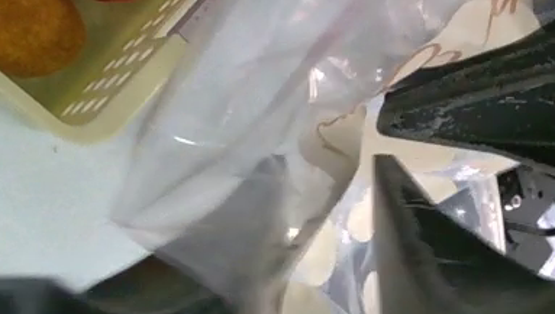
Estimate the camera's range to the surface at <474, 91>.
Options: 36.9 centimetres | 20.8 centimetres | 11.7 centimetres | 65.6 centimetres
11.7 centimetres
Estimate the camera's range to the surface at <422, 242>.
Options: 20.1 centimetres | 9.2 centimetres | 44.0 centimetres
9.2 centimetres
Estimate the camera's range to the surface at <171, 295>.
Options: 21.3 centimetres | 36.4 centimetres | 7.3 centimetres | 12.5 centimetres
7.3 centimetres
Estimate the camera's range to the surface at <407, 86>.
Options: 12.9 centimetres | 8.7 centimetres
12.9 centimetres
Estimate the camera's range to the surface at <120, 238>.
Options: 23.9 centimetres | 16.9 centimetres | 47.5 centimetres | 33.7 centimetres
33.7 centimetres
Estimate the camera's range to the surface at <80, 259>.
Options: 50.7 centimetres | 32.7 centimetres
32.7 centimetres
